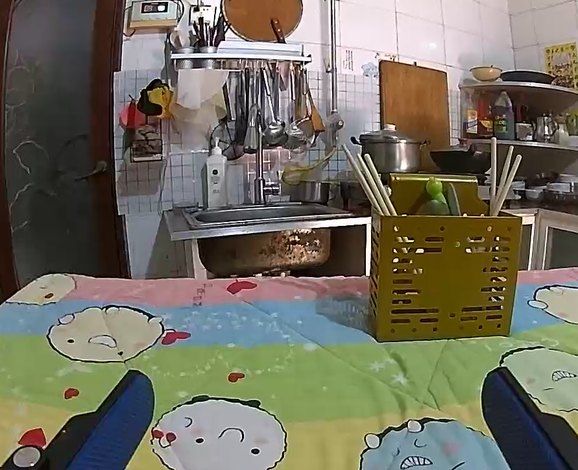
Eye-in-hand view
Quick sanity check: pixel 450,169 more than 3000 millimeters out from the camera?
No

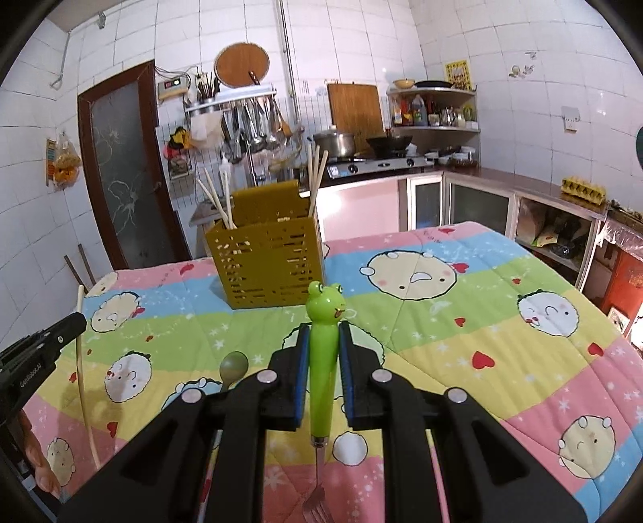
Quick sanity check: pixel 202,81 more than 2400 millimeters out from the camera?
No

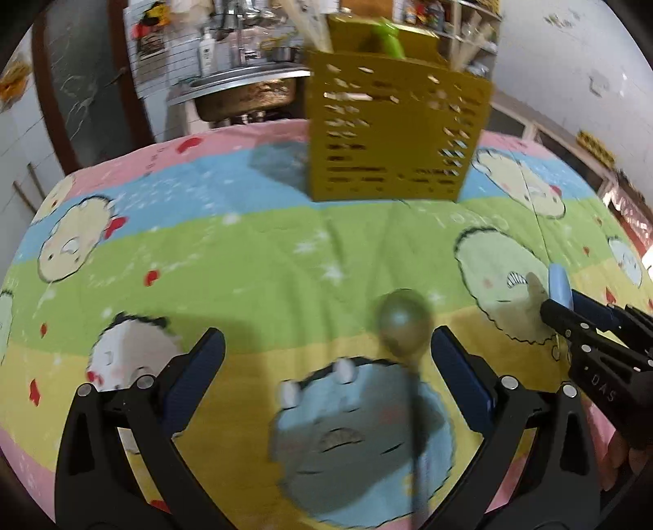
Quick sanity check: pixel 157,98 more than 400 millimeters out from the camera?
Yes

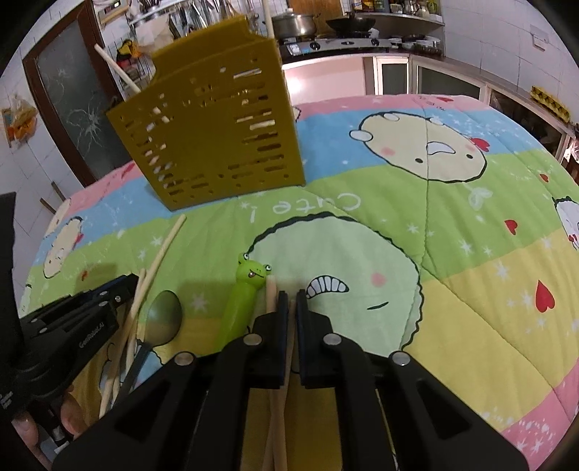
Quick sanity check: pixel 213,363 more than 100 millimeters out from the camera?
No

